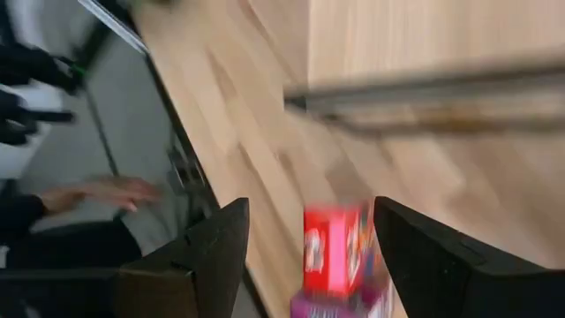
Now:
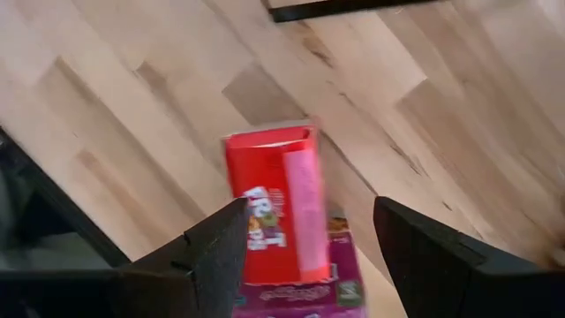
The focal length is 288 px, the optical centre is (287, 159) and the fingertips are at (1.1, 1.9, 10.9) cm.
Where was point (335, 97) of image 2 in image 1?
[395, 187]
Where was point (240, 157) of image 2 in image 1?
[309, 217]
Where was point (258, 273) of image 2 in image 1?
[308, 284]
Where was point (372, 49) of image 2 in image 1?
[426, 160]
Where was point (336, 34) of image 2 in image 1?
[400, 147]
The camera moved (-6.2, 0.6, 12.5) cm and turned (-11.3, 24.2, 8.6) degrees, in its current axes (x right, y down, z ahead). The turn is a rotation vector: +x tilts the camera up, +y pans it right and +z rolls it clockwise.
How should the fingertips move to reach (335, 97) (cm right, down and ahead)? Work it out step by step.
Match in image 1: (395, 187)
Lens distortion: small
With the camera's turn undone = (395, 187) rotated by (11.3, -24.2, -8.6) degrees = (267, 123)
Disparity in x = 267 - 335 = -68 px
Pixels from centre = 267 - 287 = -20 px
Depth = (focal length · move right - pixels from centre · move ahead) / disparity = (288 · (-6.2) - (-20) · 12.5) / (-68) = (-1785.6 - (-250)) / (-68) = -1535.6 / (-68) = 22.6 cm
Right of the camera = (x - centre x) · depth / focal length = (335 - 287) · 22.6 / 288 = 3.8 cm
Down from the camera = (y - centre y) · depth / focal length = (97 - 159) · 22.6 / 288 = -4.9 cm
From the fingertips = (right, down, depth) - fingertips = (3.8, -4.9, 22.6) - (1.1, 1.9, 10.9) = (2.7, -6.8, 11.7) cm
Would closing now pinch that exact spot? no
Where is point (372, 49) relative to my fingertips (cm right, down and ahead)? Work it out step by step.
Match in image 1: (426, 160)
Lens distortion: small
With the camera's turn undone = (426, 160) rotated by (11.3, -24.2, -8.6) degrees = (291, 94)
Disparity in x = 291 - 372 = -81 px
Pixels from centre = 291 - 287 = 4 px
Depth = (focal length · move right - pixels from centre · move ahead) / disparity = (288 · (-6.2) - 4 · 12.5) / (-81) = (-1785.6 - 50) / (-81) = -1835.6 / (-81) = 22.7 cm
Right of the camera = (x - centre x) · depth / focal length = (372 - 287) · 22.7 / 288 = 6.7 cm
Down from the camera = (y - centre y) · depth / focal length = (49 - 159) · 22.7 / 288 = -8.7 cm
From the fingertips = (right, down, depth) - fingertips = (6.7, -8.7, 22.7) - (1.1, 1.9, 10.9) = (5.6, -10.6, 11.8) cm
Would closing now pinch that exact spot? no
